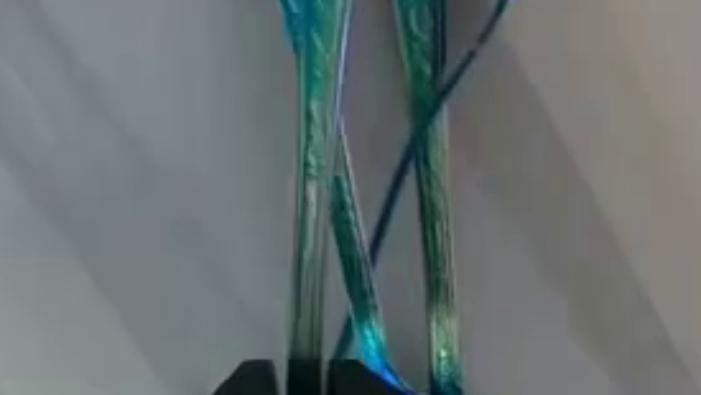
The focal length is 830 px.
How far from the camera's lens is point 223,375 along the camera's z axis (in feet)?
0.565

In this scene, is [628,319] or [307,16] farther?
[628,319]

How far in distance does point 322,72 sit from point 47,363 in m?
0.089

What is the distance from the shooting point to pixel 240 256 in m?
0.169

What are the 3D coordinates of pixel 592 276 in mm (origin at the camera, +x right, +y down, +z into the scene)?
(48, 16, 175)

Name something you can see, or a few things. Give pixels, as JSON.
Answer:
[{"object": "blue fork", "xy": [309, 113]}]

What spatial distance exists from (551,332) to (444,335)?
22 millimetres

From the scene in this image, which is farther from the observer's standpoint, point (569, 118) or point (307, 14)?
point (569, 118)

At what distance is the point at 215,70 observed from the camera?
6.49 inches

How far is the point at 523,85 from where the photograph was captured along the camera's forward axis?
169mm

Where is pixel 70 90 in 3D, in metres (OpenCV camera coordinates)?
(-0.057, -0.022, 0.164)

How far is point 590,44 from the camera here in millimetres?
169

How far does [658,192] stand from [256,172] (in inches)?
3.13

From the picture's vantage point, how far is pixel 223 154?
0.167 m

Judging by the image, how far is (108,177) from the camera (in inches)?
6.56

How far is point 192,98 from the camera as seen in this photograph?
0.543 ft

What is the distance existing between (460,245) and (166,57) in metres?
0.069
